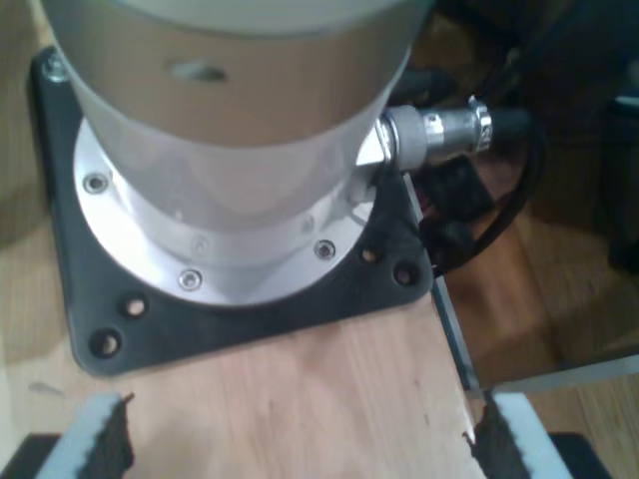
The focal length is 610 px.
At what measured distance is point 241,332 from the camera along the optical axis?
226mm

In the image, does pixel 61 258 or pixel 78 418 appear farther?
pixel 61 258

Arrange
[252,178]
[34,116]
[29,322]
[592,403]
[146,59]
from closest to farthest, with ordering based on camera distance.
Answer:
[146,59] → [252,178] → [29,322] → [34,116] → [592,403]

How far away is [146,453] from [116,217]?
9.0 centimetres

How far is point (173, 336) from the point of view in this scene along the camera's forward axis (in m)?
0.24

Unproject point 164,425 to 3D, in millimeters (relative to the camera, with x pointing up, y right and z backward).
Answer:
(-69, -60, -234)

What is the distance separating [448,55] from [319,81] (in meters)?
1.15

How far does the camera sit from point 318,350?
0.818ft

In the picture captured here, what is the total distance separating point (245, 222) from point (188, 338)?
9.6 centimetres

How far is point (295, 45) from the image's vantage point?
93 mm

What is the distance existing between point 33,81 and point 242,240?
0.490 feet

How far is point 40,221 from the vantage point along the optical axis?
24.9 cm

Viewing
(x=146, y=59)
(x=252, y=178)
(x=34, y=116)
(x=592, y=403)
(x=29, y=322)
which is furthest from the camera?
(x=592, y=403)

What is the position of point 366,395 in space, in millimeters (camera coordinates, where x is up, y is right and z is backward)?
(-61, 19, -247)

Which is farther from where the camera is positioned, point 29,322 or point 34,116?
point 34,116

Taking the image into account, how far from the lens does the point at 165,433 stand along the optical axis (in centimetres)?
23.3

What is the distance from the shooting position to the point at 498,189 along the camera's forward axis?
1128mm

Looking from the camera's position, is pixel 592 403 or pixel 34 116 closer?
pixel 34 116

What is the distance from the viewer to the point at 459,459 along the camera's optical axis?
0.24m

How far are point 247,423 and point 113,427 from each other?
0.410 ft

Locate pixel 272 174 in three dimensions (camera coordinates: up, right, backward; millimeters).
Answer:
(15, -11, -135)

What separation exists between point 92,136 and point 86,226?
0.04 meters

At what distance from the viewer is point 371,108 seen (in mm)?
127
